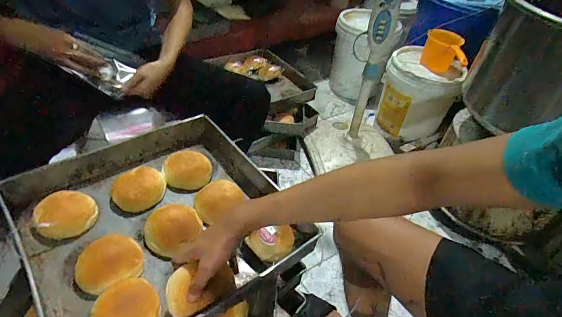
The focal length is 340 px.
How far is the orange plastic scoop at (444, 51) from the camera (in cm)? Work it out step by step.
Opposite edges: (420, 59), (467, 59)
True size ~ 19.7 cm
Apparent size = 467 - 420 = 47 px
Distance from the camera = focal length * true size / apparent size = 340 * 19.7 / 47 = 142.5 cm
